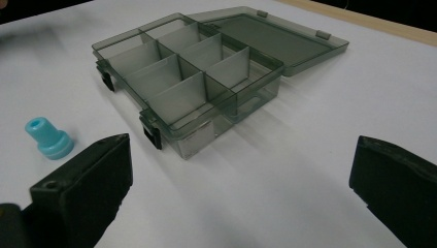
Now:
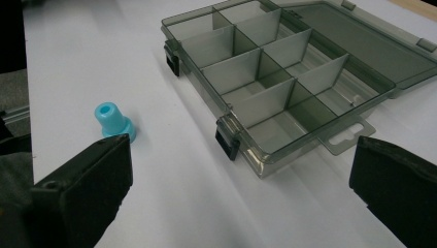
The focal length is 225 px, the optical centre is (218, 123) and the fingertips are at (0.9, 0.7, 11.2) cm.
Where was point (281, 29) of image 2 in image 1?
[203, 38]
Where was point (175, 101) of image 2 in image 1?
[111, 112]
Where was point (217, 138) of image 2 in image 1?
[145, 134]
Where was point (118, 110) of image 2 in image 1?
[50, 123]
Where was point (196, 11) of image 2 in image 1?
[124, 34]
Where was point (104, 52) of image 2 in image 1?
[45, 82]
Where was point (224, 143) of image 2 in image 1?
[148, 134]
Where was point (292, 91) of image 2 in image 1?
[205, 84]
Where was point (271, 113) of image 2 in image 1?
[195, 106]
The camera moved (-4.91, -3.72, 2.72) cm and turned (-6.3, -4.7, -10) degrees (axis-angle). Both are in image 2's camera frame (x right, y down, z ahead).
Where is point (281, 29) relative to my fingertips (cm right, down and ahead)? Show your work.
Same point in image 1: (203, 38)
Lens distortion: small
With the camera's turn undone = (203, 38) rotated by (6.3, 4.7, 10) degrees = (239, 9)
Disparity in x = 239 - 281 = -42 px
Pixels from centre = 239 - 218 = 21 px
Depth = (focal length * move right - pixels from centre * move ahead) / disparity = (225 * (-4.91) - 21 * 2.72) / (-42) = (-1104.75 - 57.12) / (-42) = -1161.87 / (-42) = 27.7 cm
Right of the camera ~ 7.9 cm
Down from the camera ~ -11.6 cm
Offset = (right, down, depth) - fingertips = (7.9, -11.6, 27.7) - (0.9, 0.7, 11.2) = (7.0, -12.3, 16.5) cm
Would closing now pinch that exact spot? no
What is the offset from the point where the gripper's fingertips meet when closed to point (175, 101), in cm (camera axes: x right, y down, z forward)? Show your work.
Same point in image 1: (111, 112)
Lens distortion: small
With the camera's turn undone = (111, 112) rotated by (6.3, 4.7, 10) degrees = (137, 71)
Disparity in x = 137 - 175 = -38 px
Pixels from centre = 137 - 218 = -81 px
Depth = (focal length * move right - pixels from centre * move ahead) / disparity = (225 * (-4.91) - (-81) * 2.72) / (-38) = (-1104.75 - (-220.32)) / (-38) = -884.43 / (-38) = 23.3 cm
Right of the camera = (x - centre x) * depth / focal length = (175 - 218) * 23.3 / 225 = -4.5 cm
Down from the camera = (y - centre y) * depth / focal length = (101 - 123) * 23.3 / 225 = -2.3 cm
Offset = (right, down, depth) - fingertips = (-4.5, -2.3, 23.3) - (0.9, 0.7, 11.2) = (-5.4, -3.0, 12.1) cm
Would closing now pinch that exact spot? no
